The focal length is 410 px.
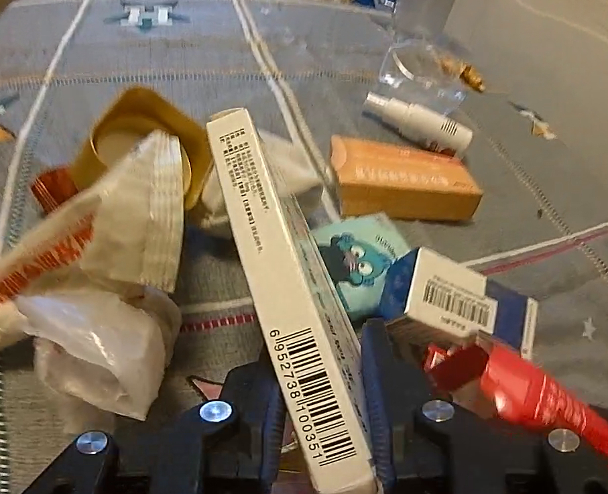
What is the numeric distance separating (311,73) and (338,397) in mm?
356

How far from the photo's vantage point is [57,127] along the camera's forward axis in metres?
0.255

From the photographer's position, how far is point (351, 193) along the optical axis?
9.97 inches

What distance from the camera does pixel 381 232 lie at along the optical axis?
23.0 centimetres

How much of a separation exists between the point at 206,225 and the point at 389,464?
15.8 centimetres

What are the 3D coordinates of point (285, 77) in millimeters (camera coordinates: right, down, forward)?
(-18, -159, 364)

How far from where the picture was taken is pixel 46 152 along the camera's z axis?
237 millimetres

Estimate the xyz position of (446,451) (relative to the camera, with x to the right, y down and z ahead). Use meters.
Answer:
(0.027, 0.040, 0.069)

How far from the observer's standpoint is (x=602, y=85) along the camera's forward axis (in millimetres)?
457

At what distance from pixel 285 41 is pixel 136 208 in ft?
1.204

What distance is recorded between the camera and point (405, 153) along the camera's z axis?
283mm

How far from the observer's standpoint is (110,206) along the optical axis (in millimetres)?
129

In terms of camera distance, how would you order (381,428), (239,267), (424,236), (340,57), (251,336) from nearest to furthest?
(381,428) → (251,336) → (239,267) → (424,236) → (340,57)

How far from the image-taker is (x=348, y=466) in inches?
3.31

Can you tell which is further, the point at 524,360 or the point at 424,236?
the point at 424,236

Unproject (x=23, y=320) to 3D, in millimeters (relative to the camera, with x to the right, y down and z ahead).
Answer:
(-106, 29, 128)

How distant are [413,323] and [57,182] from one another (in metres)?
0.191

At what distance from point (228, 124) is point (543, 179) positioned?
354 mm

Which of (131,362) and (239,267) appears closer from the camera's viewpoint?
(131,362)

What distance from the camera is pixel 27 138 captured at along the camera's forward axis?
24.0 centimetres

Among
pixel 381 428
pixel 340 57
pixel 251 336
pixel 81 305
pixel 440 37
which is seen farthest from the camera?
pixel 440 37

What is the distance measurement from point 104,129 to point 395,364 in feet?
0.563

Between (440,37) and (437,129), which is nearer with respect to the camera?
(437,129)
